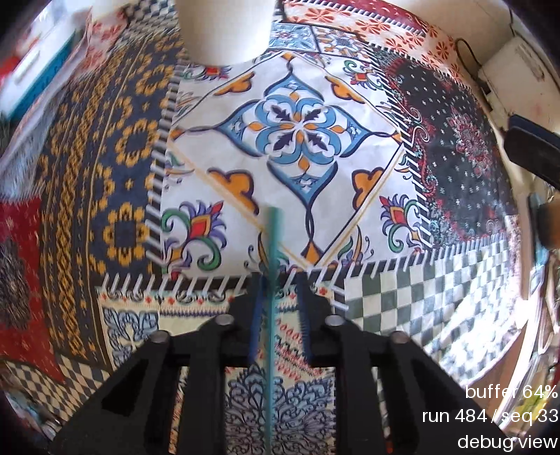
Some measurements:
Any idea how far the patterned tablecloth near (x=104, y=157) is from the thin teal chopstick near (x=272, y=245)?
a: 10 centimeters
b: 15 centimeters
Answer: b
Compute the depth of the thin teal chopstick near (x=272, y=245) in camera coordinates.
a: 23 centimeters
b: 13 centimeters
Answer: b
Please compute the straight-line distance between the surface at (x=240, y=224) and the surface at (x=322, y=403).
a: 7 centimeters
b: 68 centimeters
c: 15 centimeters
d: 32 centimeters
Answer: c
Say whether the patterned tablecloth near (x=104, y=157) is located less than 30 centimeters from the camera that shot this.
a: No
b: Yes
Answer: b
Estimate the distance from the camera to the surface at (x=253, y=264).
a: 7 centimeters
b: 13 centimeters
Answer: b
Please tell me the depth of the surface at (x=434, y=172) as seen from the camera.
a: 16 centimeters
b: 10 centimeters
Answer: a
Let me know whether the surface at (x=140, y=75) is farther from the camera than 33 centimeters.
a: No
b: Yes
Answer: a
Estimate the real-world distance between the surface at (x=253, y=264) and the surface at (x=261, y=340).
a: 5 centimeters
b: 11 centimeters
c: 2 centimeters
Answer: a
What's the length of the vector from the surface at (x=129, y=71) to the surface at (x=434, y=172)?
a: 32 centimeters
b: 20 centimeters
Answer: a
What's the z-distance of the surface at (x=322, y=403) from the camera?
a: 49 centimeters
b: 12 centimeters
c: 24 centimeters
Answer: b
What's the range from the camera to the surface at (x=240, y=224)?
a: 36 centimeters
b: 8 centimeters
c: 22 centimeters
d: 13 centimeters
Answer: d
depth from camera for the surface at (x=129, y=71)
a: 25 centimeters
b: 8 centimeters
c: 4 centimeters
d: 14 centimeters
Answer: d
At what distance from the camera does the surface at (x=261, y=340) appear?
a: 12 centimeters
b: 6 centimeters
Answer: a
